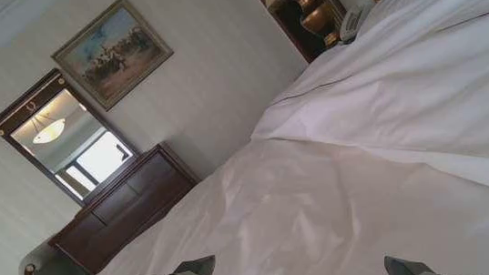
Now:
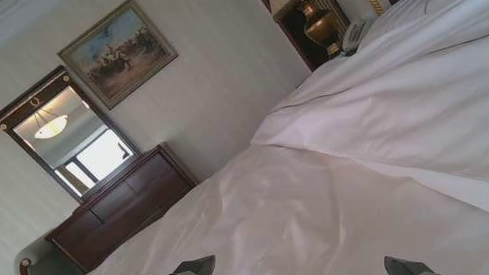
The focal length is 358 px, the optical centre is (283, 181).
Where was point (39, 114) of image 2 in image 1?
[36, 119]
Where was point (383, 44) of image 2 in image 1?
[386, 27]
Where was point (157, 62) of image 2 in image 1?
[153, 61]
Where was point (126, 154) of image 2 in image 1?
[125, 155]
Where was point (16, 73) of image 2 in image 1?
[11, 78]
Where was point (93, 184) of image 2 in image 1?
[94, 187]
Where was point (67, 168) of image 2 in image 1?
[68, 171]
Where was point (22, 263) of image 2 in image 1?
[26, 269]
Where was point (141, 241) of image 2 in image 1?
[145, 242]
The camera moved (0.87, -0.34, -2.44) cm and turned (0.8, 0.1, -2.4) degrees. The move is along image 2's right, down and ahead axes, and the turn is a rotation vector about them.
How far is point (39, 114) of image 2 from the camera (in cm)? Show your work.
In image 1: (36, 119)
Lens distortion: small
Corrected for the turn = (36, 119) rotated by (-0.8, -0.1, 2.4) degrees = (38, 114)
Disparity in x = 38 − 39 = -1 px, too small to triangulate
Estimated depth ≈ 302.9 cm
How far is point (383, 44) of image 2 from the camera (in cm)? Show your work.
In image 1: (386, 27)
Lens distortion: small
Corrected for the turn = (386, 27) rotated by (-0.8, -0.1, 2.4) degrees = (391, 37)
Disparity in x = 391 − 383 = 8 px, too small to triangulate
Estimated depth ≈ 78.6 cm
